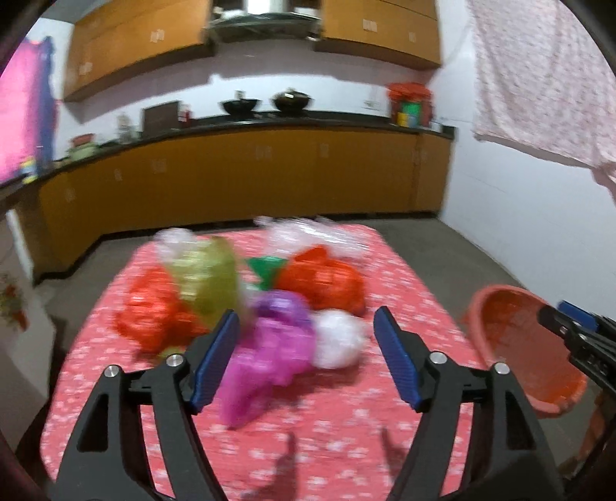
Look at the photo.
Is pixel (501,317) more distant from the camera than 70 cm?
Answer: No
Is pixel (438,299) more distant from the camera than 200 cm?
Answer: No
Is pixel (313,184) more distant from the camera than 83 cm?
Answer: Yes
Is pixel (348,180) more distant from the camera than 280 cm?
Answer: No
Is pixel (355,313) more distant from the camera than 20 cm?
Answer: Yes
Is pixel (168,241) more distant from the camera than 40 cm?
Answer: No
